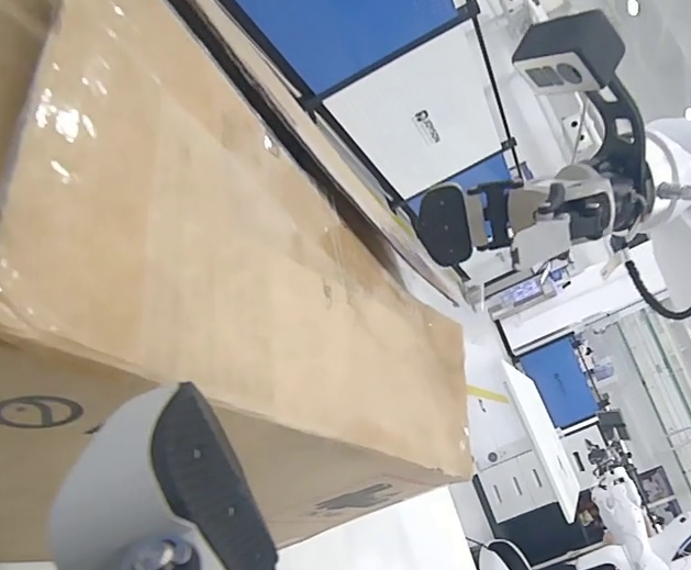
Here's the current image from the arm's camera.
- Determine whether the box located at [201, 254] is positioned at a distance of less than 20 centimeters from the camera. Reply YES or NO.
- YES
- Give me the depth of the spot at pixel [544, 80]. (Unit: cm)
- 35.2 centimeters
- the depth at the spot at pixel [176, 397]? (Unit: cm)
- 10.6 centimeters
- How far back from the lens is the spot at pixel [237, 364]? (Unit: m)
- 0.171 meters
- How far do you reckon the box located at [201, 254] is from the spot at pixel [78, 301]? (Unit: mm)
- 47 millimeters
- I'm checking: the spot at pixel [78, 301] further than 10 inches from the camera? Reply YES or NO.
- NO
